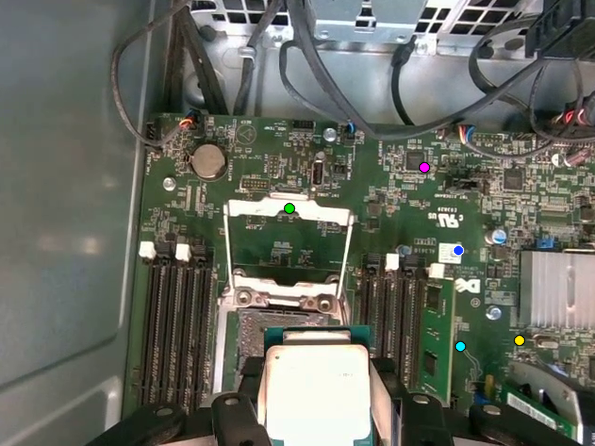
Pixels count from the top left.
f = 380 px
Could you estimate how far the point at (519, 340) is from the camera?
21.3 cm.
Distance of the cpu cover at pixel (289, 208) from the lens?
21.8 cm.
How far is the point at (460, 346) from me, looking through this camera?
21.4 cm.
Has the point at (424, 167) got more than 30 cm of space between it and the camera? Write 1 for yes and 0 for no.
0
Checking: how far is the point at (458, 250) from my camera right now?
21.8 cm.
